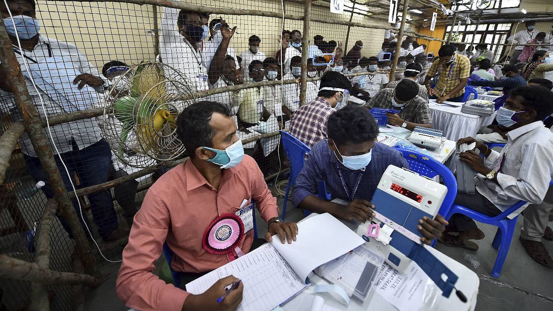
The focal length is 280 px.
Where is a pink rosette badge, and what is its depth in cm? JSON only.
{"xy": [224, 235], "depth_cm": 91.9}
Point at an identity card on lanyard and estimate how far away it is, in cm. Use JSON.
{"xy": [246, 214], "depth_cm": 98.6}
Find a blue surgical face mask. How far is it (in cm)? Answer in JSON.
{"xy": [228, 155], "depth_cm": 87.2}
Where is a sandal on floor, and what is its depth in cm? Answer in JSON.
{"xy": [455, 242], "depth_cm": 150.1}
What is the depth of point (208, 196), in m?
0.880
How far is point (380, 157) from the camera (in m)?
1.044
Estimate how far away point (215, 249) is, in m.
0.902
